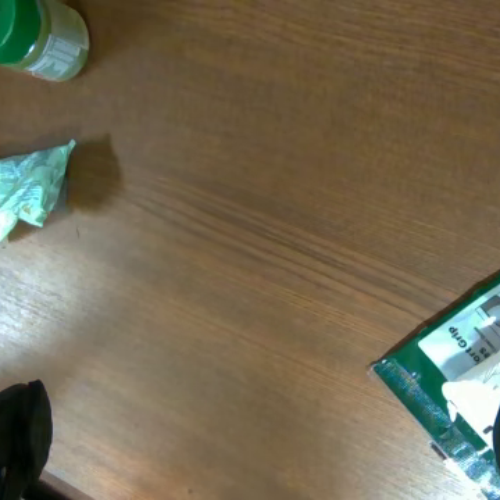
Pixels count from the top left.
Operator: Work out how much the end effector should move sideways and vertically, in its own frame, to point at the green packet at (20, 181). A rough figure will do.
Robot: The alignment correction needed for the green packet at (20, 181) in gripper coordinates is 22 centimetres left and 4 centimetres down.
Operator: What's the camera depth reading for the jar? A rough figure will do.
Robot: The jar has a depth from the camera of 33 centimetres.
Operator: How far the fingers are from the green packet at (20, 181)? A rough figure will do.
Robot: The Euclidean distance from the gripper fingertips to the green packet at (20, 181) is 38 centimetres.
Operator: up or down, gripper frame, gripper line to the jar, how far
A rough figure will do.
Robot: In the end effector's frame, the jar's up/down displacement from the approach line is 8 centimetres up.
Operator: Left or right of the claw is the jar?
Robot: The lateral correction needed for the jar is to the left.
